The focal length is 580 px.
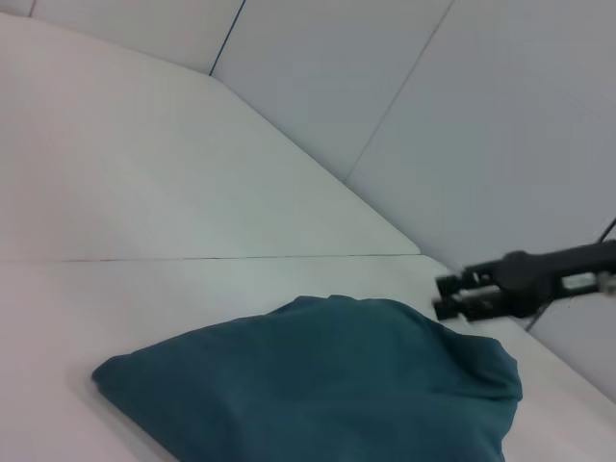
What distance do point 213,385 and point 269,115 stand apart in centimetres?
80.0

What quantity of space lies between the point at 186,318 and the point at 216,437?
0.113m

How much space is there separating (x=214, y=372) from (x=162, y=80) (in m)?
0.707

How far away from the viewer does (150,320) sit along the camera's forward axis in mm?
411

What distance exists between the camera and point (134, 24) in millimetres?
1007

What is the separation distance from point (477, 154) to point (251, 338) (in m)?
0.558

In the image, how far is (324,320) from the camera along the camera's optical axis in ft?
1.682

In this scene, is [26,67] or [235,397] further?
[26,67]

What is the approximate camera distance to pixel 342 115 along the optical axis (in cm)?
101.6

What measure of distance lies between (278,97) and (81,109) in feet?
1.570

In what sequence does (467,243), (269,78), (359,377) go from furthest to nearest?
(269,78) → (467,243) → (359,377)

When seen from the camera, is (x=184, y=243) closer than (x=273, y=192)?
Yes

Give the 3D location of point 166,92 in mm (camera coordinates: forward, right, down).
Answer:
(927, -212, -223)

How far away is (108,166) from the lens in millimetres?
591

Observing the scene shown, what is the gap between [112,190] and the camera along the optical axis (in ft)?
1.808

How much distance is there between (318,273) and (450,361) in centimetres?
16.1

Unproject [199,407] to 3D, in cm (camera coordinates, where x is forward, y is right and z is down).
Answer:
(36.0, -6.2, 10.6)

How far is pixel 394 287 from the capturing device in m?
0.712

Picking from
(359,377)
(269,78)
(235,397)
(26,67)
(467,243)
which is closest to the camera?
(235,397)

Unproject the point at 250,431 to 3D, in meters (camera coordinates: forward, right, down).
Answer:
(0.364, -0.031, 0.122)

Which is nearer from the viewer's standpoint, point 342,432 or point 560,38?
point 342,432

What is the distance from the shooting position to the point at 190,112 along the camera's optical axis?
90.1cm

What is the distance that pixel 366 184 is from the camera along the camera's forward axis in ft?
3.262
